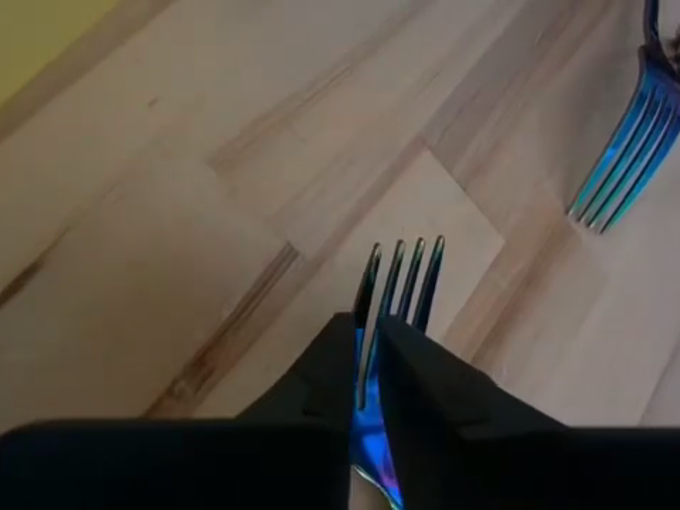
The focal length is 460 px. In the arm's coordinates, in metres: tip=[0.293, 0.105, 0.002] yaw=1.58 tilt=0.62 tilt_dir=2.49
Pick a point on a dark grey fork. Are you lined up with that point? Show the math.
Dark grey fork: pixel (649, 128)
Spot straight below the gripper: (349, 337)
Gap right in the picture ~ 0.106 m
Gap up in the picture ~ 0.069 m
Picture right, in the arm's axes = (cos(yaw), sin(yaw)) = (cos(1.58), sin(1.58)) = (-0.009, 1.000)
Picture up, in the arm's axes = (-sin(yaw), cos(yaw)) = (-1.000, -0.009)
Move = gap right * picture right + gap up * picture up = 0.106 * (-0.009, 1.000) + 0.069 * (-1.000, -0.009) = (-0.070, 0.105) m
Goal = tip + move = (0.293, 0.105) + (-0.070, 0.105) = (0.223, 0.210) m
Distance to move = sqrt((-0.070)**2 + 0.105**2) = 0.126 m
Lined up (within 0.02 m)? 0.126 >= 0.02, so no
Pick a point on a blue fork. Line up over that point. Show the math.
Blue fork: pixel (369, 444)
Spot straight below the gripper: (349, 337)
Gap right in the picture ~ 0.004 m
Gap up in the picture ~ -0.027 m
Picture right, in the arm's axes = (cos(yaw), sin(yaw)) = (cos(1.58), sin(1.58)) = (-0.009, 1.000)
Picture up, in the arm's axes = (-sin(yaw), cos(yaw)) = (-1.000, -0.009)
Move = gap right * picture right + gap up * picture up = 0.004 * (-0.009, 1.000) + (-0.027) * (-1.000, -0.009) = (0.027, 0.004) m
Goal = tip + move = (0.293, 0.105) + (0.027, 0.004) = (0.320, 0.109) m
Distance to move = sqrt(0.027**2 + 0.004**2) = 0.027 m
Lined up already (within 0.02 m)? 0.027 >= 0.02, so no
